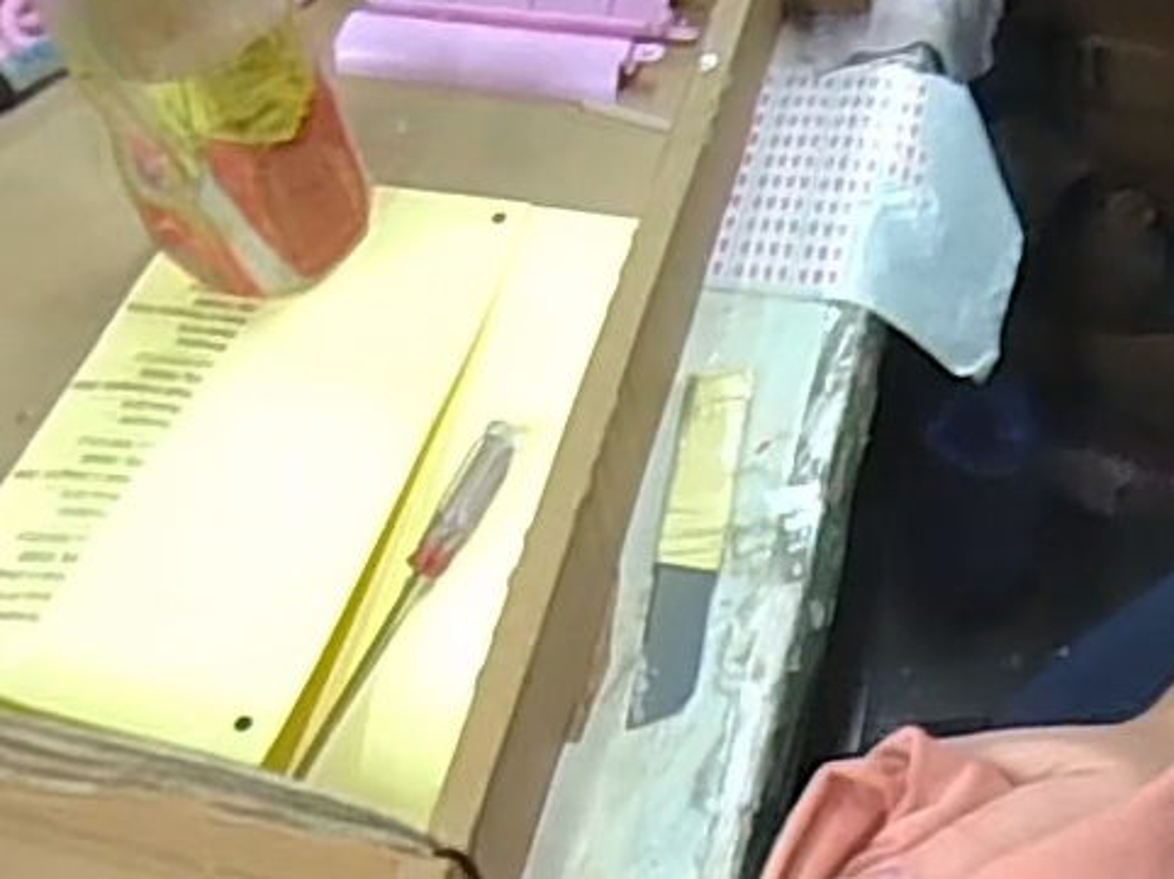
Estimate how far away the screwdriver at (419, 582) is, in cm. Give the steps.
Opposite edges: (512, 426), (299, 782)
True span across the view ≈ 11.8 cm
Span in pixels = √((512 - 299)² + (782 - 426)²) = 415 px
Focal length ≈ 1430 px
Depth = focal length · true span / span in pixels = 1430 · 11.8 / 415 = 40.7 cm
